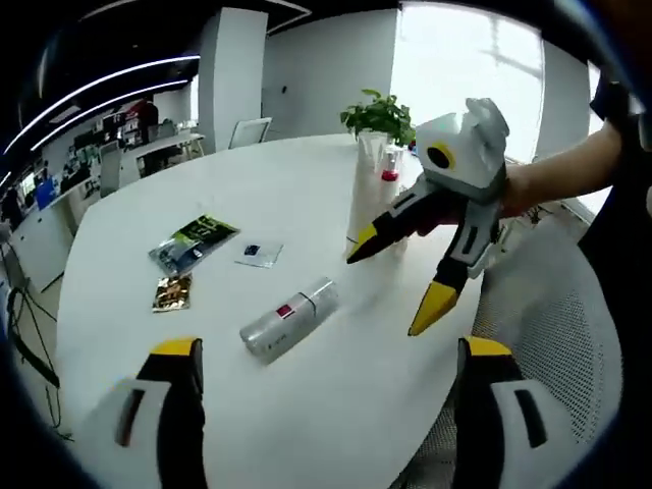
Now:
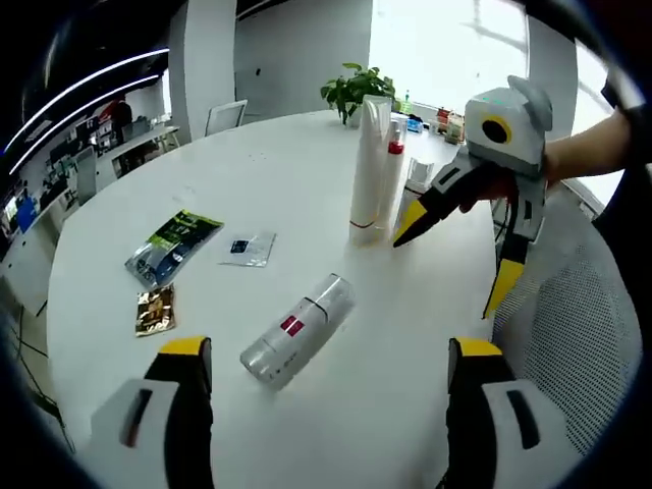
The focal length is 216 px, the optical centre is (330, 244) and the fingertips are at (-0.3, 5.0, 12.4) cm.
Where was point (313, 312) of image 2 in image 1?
[305, 305]
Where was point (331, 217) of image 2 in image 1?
[332, 232]
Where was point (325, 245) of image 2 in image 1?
[324, 254]
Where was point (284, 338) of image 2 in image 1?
[279, 322]
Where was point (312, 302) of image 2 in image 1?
[305, 297]
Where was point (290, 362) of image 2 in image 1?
[281, 341]
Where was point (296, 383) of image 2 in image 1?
[284, 360]
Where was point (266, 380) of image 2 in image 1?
[259, 354]
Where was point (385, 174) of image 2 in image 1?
[378, 198]
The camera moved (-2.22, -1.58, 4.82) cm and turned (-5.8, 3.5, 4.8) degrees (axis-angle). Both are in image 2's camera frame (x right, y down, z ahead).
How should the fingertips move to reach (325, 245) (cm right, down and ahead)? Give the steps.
In image 1: (324, 254)
Lens distortion: small
Corrected for the turn = (324, 254) rotated by (5.8, -3.5, -4.8) degrees = (311, 233)
Disparity in x = 311 − 325 = -14 px
Pixels from centre = 311 − 330 = -19 px
Depth = (focal length × move right − pixels from centre × move ahead) ÷ disparity = (216 × (-2.22) − (-19) × 4.82) ÷ (-14) = (-479.52 − (-91.58)) ÷ (-14) = -387.94 ÷ (-14) = 27.7 cm
Right of the camera = (x − centre x) × depth ÷ focal length = (325 − 330) × 27.7 ÷ 216 = -0.6 cm
Down from the camera = (y − centre y) × depth ÷ focal length = (245 − 244) × 27.7 ÷ 216 = 0.1 cm
Offset = (right, down, depth) − fingertips = (-0.6, 0.1, 27.7) − (-0.3, 5.0, 12.4) = (-0.3, -4.9, 15.3) cm
Between the fingers? no
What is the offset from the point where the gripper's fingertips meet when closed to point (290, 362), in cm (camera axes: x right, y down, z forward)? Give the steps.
In image 1: (281, 341)
Lens distortion: noticeable, but triangulation still works here
Corrected for the turn = (281, 341) rotated by (5.8, -3.5, -4.8) degrees = (276, 321)
Disparity in y = 321 − 362 = -41 px
Pixels from centre = 321 − 244 = 77 px
Depth = (focal length × move down − pixels from centre × move ahead) ÷ disparity = (216 × (-1.58) − 77 × 4.82) ÷ (-41) = (-341.28 − 371.14) ÷ (-41) = -712.42 ÷ (-41) = 17.4 cm
Right of the camera ≈ -3.6 cm
Down from the camera ≈ 10.8 cm
Offset = (right, down, depth) − fingertips = (-3.6, 10.8, 17.4) − (-0.3, 5.0, 12.4) = (-3.3, 5.8, 5.0) cm
Between the fingers? no
